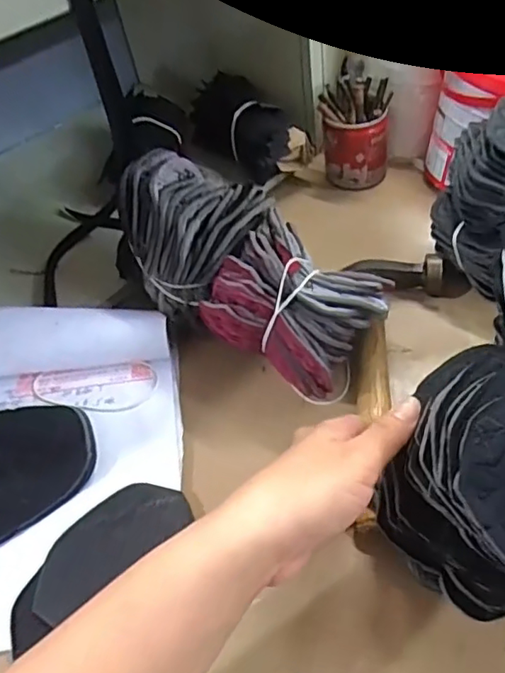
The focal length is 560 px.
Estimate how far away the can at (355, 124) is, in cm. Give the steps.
Endpoints: (356, 58), (346, 190)
True span ≈ 13.1 cm
Apparent span = √((356 - 346)² + (190 - 58)²) = 132 px
Depth = focal length · true span / apparent span = 560 · 13.1 / 132 = 55.6 cm
